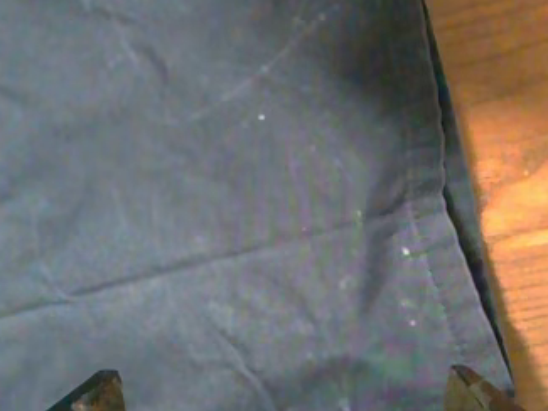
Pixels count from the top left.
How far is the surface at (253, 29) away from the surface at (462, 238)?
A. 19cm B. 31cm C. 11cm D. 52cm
C
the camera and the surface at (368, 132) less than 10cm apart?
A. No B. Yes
A
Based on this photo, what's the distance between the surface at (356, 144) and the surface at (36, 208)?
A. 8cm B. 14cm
B
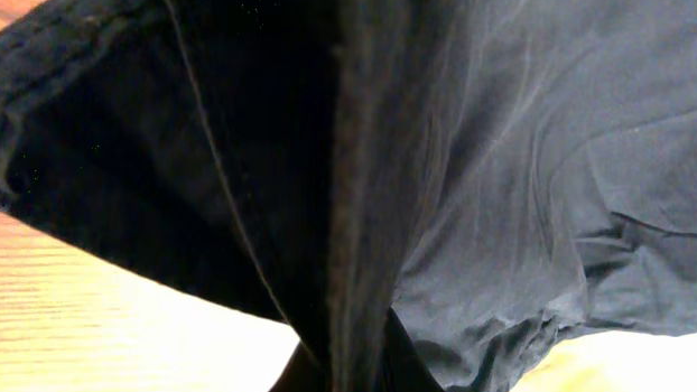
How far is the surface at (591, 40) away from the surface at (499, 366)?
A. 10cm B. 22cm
B
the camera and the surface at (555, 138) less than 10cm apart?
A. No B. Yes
A
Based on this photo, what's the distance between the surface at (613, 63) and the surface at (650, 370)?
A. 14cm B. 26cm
B
